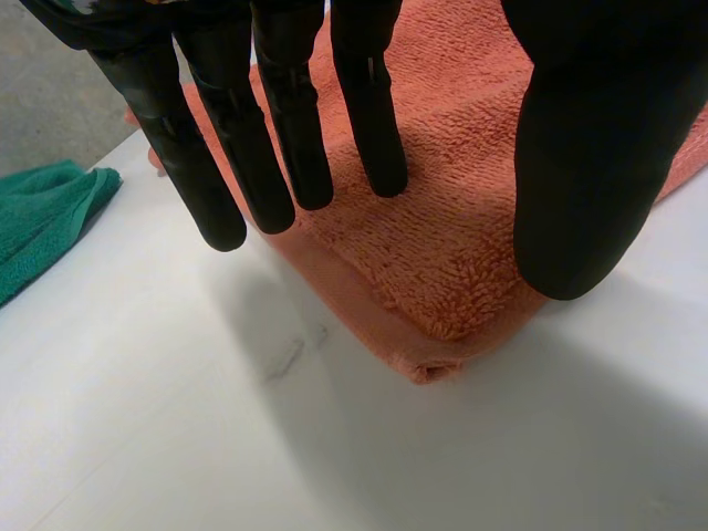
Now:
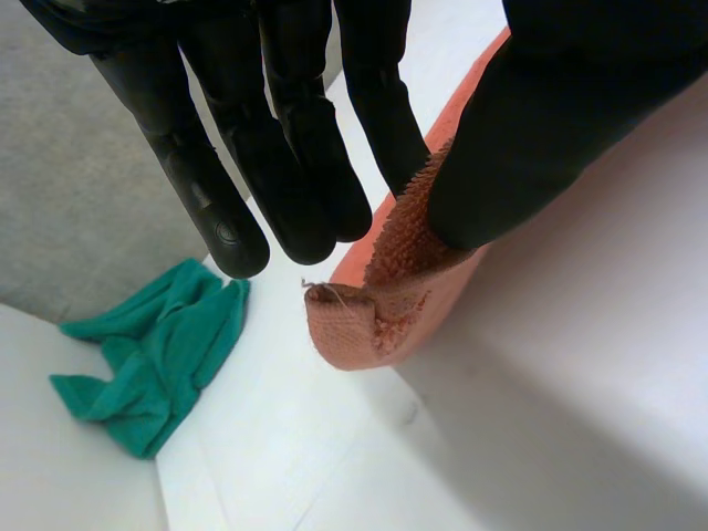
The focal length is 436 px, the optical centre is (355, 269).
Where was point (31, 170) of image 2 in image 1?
out of view
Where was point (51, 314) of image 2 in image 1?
out of view
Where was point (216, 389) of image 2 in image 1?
[10, 312]
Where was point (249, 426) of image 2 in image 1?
[19, 366]
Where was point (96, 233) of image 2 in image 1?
out of view
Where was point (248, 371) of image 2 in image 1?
[63, 286]
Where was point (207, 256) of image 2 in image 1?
[95, 164]
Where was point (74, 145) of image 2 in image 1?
out of view
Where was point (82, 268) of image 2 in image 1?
out of view
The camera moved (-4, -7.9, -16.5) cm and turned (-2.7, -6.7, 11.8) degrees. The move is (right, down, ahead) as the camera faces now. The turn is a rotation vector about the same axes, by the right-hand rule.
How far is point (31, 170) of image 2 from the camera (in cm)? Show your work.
In image 1: out of view, so can't triangulate
Depth ≈ 61.8 cm
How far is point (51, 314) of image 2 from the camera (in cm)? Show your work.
In image 1: out of view, so can't triangulate
Depth ≈ 68.7 cm
